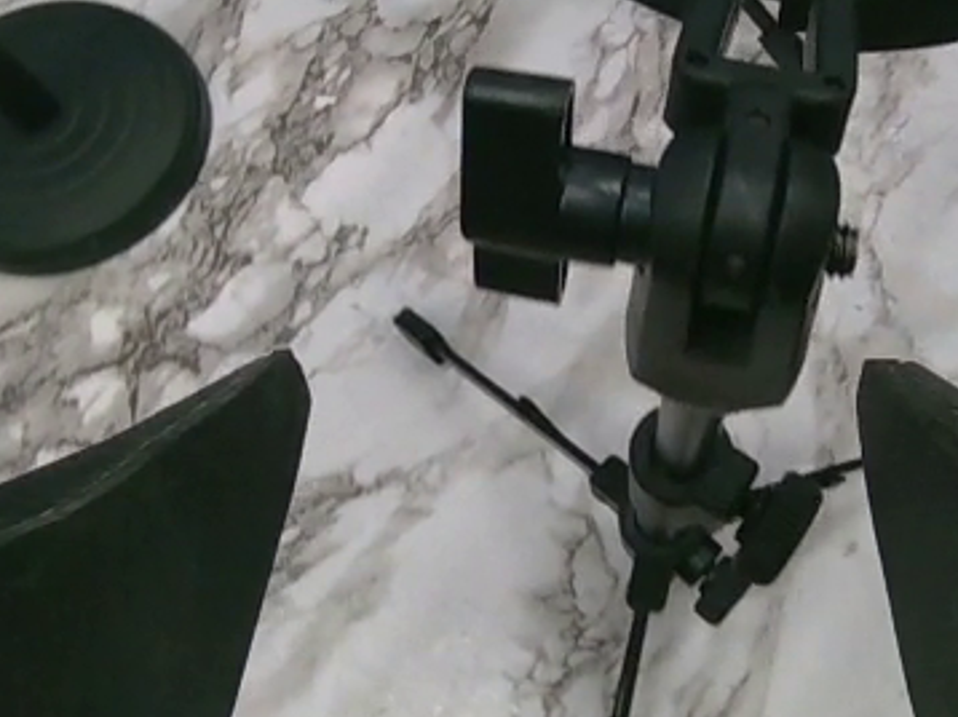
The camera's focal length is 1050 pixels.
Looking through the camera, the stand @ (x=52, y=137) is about 37.1 centimetres away.
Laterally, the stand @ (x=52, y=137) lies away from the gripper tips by 20.1 centimetres to the left.
